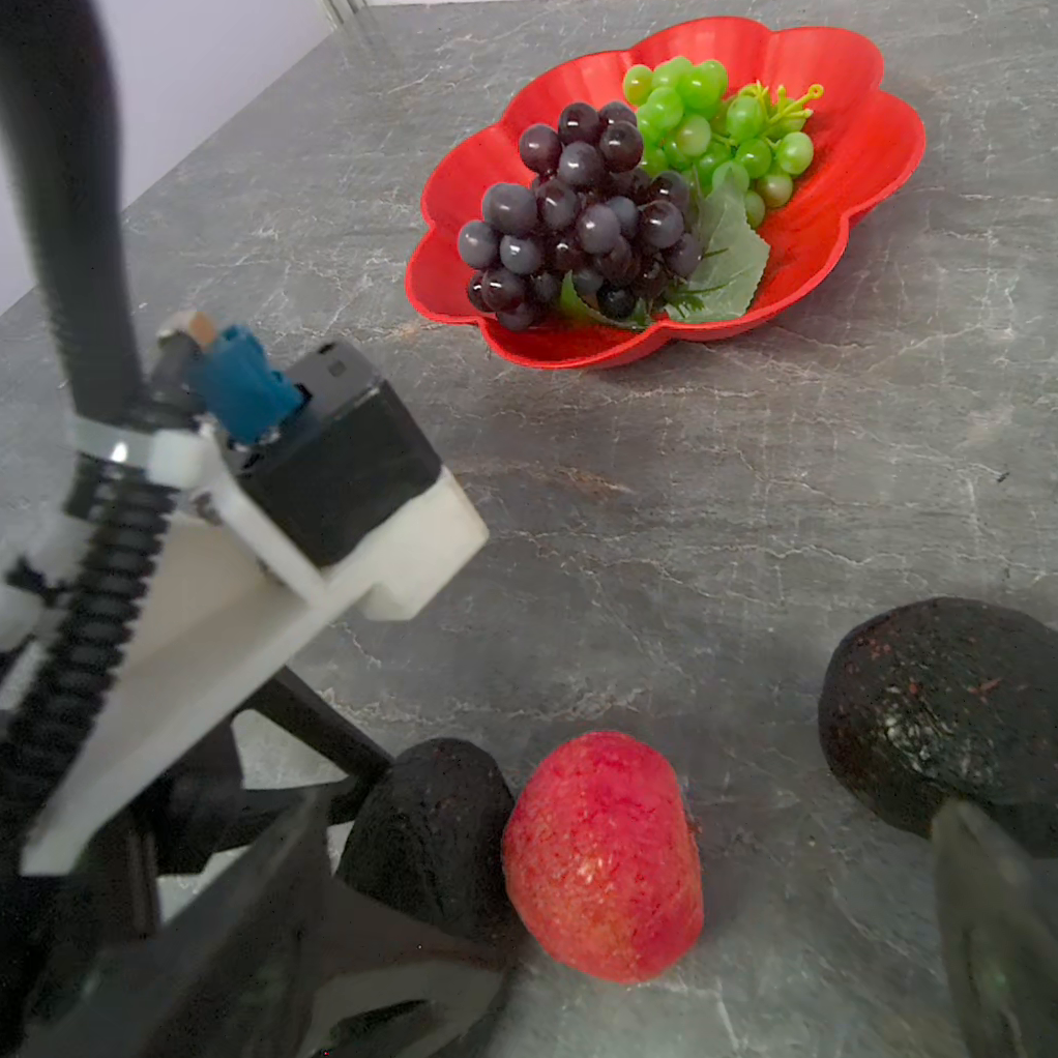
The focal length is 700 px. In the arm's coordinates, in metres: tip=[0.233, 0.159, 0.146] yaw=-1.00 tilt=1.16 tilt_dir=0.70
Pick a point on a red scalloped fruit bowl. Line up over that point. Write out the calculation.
Red scalloped fruit bowl: at (863, 129)
Spot straight below the gripper: (753, 945)
Offset right in the picture ≈ 0.094 m
Offset up in the picture ≈ 0.296 m
Picture right, in the arm's axes = (cos(yaw), sin(yaw)) = (cos(-1.00), sin(-1.00)) = (0.540, -0.841)
Picture up, in the arm's axes = (-sin(yaw), cos(yaw)) = (0.841, 0.540)
Move = offset right · picture right + offset up · picture up = 0.094 · (0.540, -0.841) + 0.296 · (0.841, 0.540) = (0.300, 0.081) m
Goal = tip + move = (0.233, 0.159) + (0.300, 0.081) = (0.533, 0.240) m
Length of the move = √(0.300² + 0.081²) = 0.311 m
Lined up to begin with (within 0.02 m)? 0.311 ≥ 0.02, so no
